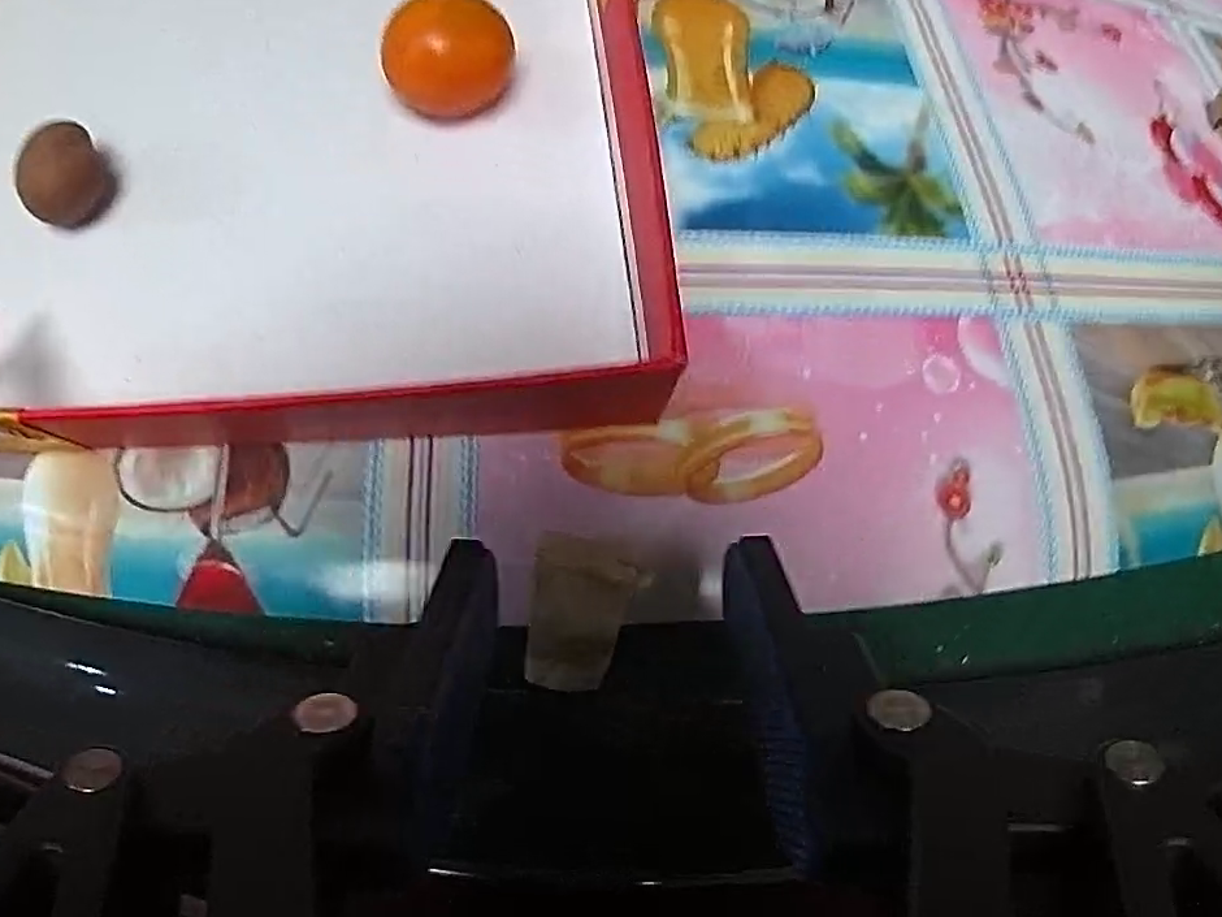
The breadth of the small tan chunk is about 0.019 m.
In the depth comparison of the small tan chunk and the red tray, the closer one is the small tan chunk.
